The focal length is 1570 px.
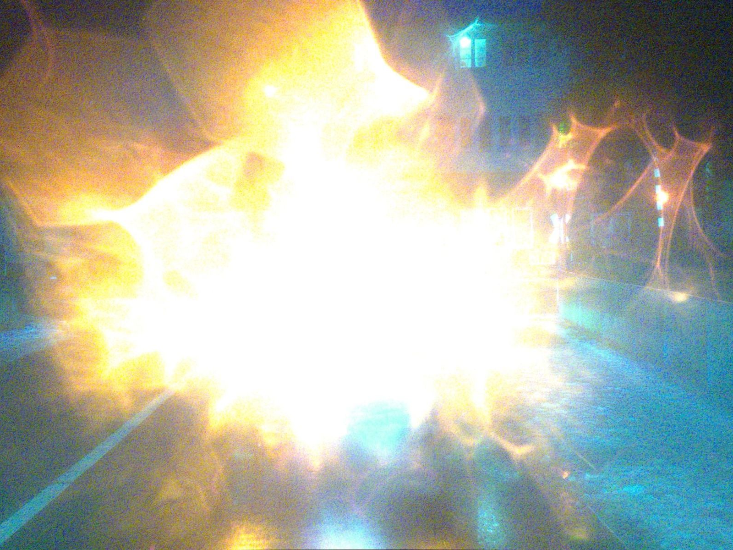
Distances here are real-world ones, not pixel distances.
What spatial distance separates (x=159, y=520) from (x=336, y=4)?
56.2 metres

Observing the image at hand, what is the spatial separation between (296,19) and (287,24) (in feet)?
1.40

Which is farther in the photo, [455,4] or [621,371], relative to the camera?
[455,4]

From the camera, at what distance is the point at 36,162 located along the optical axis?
7770 cm

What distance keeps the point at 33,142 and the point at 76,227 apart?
17.7 meters

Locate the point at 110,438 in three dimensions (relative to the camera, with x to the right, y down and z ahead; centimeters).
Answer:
(-207, 131, 1271)

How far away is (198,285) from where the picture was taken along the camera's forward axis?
187ft

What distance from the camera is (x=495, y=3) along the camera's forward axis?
2403 inches

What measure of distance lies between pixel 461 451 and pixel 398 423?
464 millimetres

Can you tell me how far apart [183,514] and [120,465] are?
2.21 metres

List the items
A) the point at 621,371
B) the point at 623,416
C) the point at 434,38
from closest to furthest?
1. the point at 623,416
2. the point at 621,371
3. the point at 434,38

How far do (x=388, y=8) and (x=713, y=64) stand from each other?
3718cm

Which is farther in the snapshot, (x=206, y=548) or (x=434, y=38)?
(x=434, y=38)

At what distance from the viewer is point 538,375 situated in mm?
17229

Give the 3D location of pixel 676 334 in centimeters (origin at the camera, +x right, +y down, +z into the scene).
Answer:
(331, 63, 1675)

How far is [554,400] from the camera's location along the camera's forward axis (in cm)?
1460

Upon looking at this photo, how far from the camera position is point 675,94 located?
79.4 ft

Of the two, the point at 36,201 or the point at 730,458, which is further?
the point at 36,201

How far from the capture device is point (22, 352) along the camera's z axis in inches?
889

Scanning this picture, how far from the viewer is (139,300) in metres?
47.2

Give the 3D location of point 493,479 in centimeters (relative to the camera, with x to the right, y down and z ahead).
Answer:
(84, 134, 1040)

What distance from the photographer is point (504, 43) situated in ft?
199

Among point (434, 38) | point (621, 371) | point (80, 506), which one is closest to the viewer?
point (80, 506)
